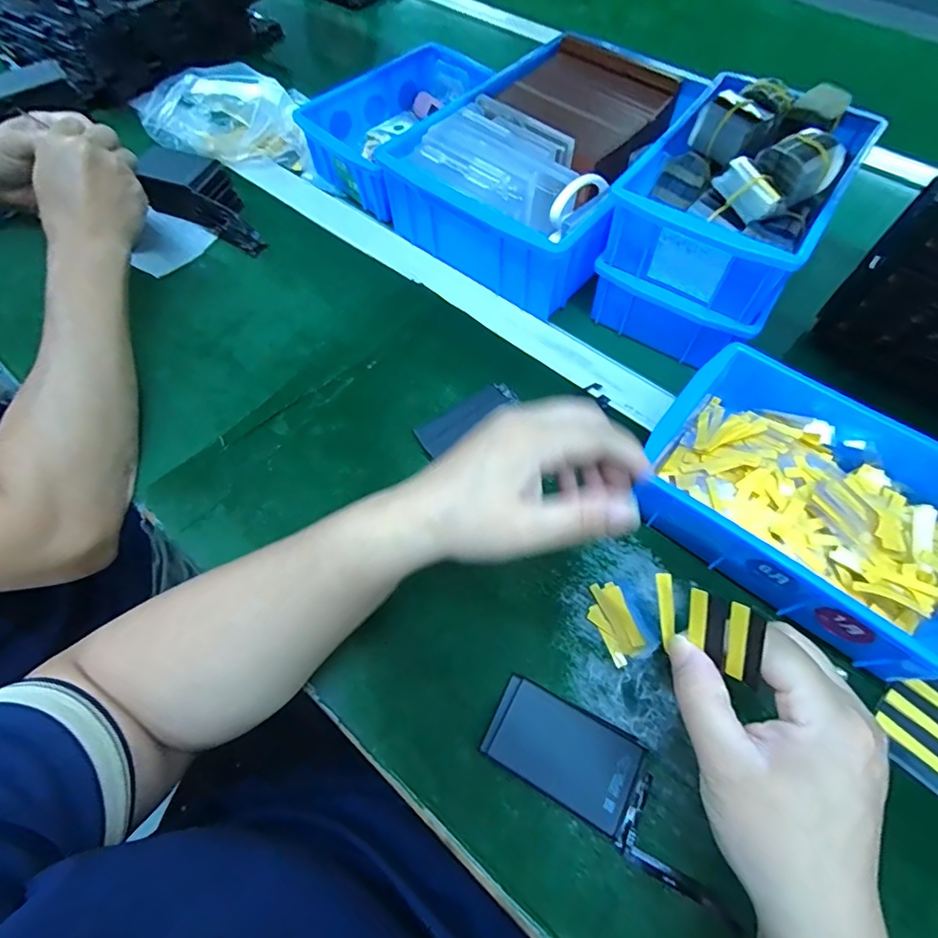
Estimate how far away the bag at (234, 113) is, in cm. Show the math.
Edges: (131, 105), (301, 129)
True size ≈ 18.6 cm
Apparent size = sqrt((301 - 131)^2 + (129 - 105)^2) = 172 px
Focal length ≈ 490 px
Distance = focal length * true size / apparent size = 490 * 18.6 / 172 = 53.0 cm
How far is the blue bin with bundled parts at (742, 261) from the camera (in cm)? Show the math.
Edges: (851, 106), (726, 317)
True size ≈ 18.4 cm
Apparent size = sqrt((851 - 726)^2 + (317 - 106)^2) = 245 px
Distance = focal length * true size / apparent size = 490 * 18.4 / 245 = 36.8 cm
